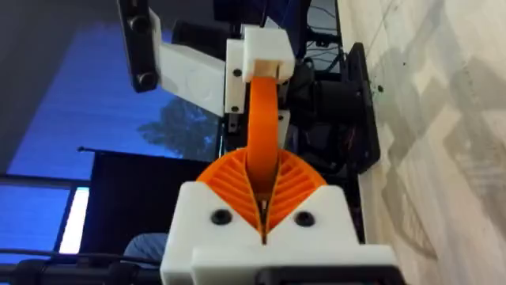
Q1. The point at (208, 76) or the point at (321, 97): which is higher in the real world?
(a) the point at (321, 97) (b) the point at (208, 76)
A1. (b)

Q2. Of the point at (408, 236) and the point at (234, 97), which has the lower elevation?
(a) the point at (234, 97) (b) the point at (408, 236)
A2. (b)

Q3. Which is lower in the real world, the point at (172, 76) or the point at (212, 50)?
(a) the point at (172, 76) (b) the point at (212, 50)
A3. (b)

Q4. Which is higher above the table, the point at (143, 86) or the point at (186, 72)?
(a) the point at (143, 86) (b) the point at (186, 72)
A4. (a)

